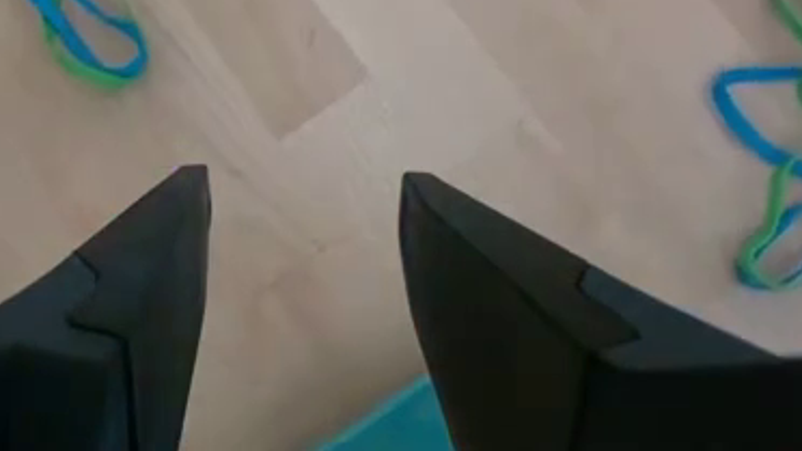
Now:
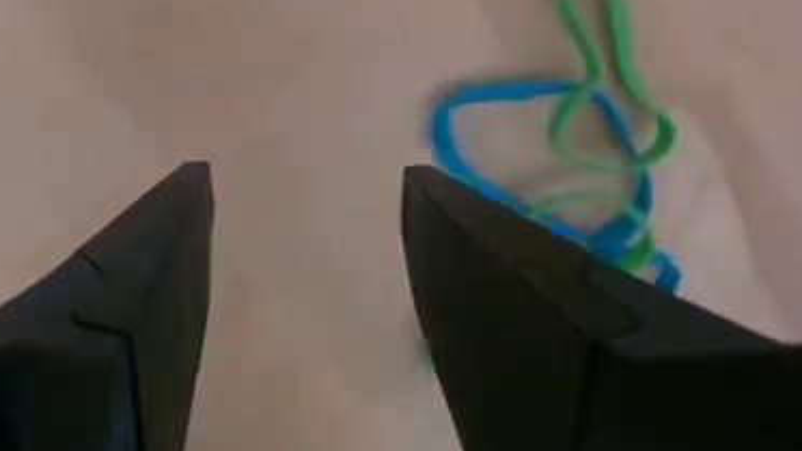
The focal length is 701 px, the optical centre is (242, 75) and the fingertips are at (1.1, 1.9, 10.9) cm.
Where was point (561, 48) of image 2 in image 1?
[792, 46]
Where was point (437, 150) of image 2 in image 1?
[722, 113]
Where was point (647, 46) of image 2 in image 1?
out of view
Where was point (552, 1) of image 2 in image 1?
[779, 17]
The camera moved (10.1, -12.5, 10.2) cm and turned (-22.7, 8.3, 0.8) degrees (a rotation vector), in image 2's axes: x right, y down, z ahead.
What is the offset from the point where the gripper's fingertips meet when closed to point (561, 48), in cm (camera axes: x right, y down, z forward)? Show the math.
Same point in image 1: (792, 46)
Lens distortion: small
With the camera's turn undone = (792, 46) rotated by (22.7, -8.3, -0.8) degrees = (684, -242)
Shift in y = -242 - 48 = -290 px
Pixels from centre = -242 - 75 = -317 px
Depth = (focal length * move down - pixels from centre * move ahead) / shift = (701 * (-12.5) - (-317) * 10.2) / (-290) = (-8762.5 - (-3233.4)) / (-290) = -5529.1 / (-290) = 19.1 cm
Right of the camera = (x - centre x) * depth / focal length = (561 - 242) * 19.1 / 701 = 8.7 cm
Down from the camera = (y - centre y) * depth / focal length = (48 - 75) * 19.1 / 701 = -0.7 cm
From the fingertips = (right, down, depth) - fingertips = (8.7, -0.7, 19.1) - (1.1, 1.9, 10.9) = (7.6, -2.6, 8.2) cm
Is that point where the fingertips would close? no
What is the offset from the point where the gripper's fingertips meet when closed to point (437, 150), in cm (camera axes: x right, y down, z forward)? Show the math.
Same point in image 1: (722, 113)
Lens distortion: small
With the camera's turn undone = (722, 113) rotated by (22.7, -8.3, -0.8) degrees = (606, -172)
Shift in y = -172 - 150 = -322 px
Pixels from centre = -172 - 75 = -247 px
Depth = (focal length * move down - pixels from centre * move ahead) / shift = (701 * (-12.5) - (-247) * 10.2) / (-322) = (-8762.5 - (-2519.4)) / (-322) = -6243.1 / (-322) = 19.4 cm
Right of the camera = (x - centre x) * depth / focal length = (437 - 242) * 19.4 / 701 = 5.4 cm
Down from the camera = (y - centre y) * depth / focal length = (150 - 75) * 19.4 / 701 = 2.1 cm
From the fingertips = (right, down, depth) - fingertips = (5.4, 2.1, 19.4) - (1.1, 1.9, 10.9) = (4.3, 0.2, 8.5) cm
Is that point where the fingertips would close? no
